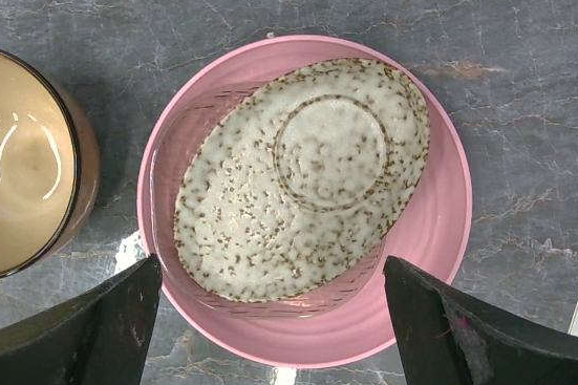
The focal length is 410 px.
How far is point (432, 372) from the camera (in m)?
0.105
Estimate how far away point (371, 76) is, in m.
0.221
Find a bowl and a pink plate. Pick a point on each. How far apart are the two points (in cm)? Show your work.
Bowl: at (21, 155), depth ≈ 27.6 cm
Pink plate: at (429, 236), depth ≈ 25.7 cm
Offset across the image ≈ 27.5 cm
Depth offset = 27.6 − 25.7 = 1.9 cm
Total distance = √(offset across the image² + depth offset²) = √(27.5² + 1.9²) = 27.6 cm
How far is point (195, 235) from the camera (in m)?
0.264
